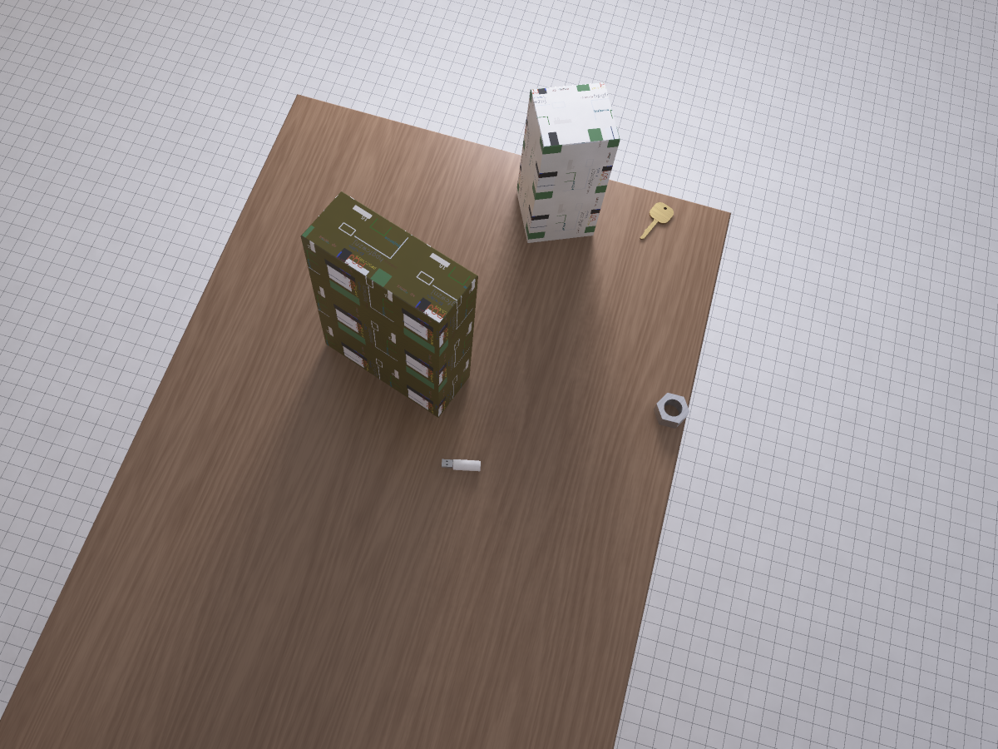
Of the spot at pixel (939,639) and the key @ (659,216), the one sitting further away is the spot at pixel (939,639).
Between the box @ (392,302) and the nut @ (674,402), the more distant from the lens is the nut.
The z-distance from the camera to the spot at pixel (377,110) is 81.1 inches.
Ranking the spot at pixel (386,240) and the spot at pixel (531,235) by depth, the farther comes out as the spot at pixel (531,235).
